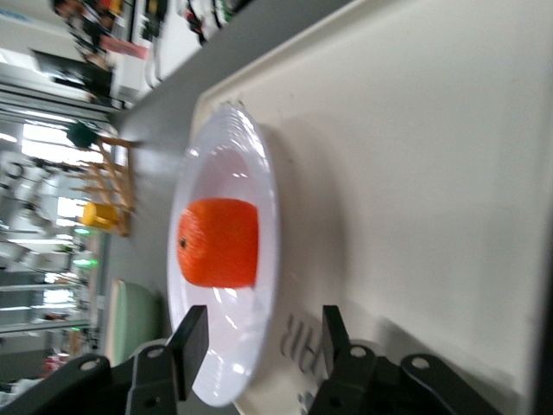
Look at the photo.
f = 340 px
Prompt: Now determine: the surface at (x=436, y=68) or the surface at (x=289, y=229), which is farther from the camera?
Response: surface at (x=289, y=229)

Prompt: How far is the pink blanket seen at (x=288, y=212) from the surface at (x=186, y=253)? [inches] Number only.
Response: no pink blanket in this image

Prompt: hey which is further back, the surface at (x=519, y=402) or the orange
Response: orange

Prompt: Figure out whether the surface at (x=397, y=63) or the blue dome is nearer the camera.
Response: no blue dome in this image

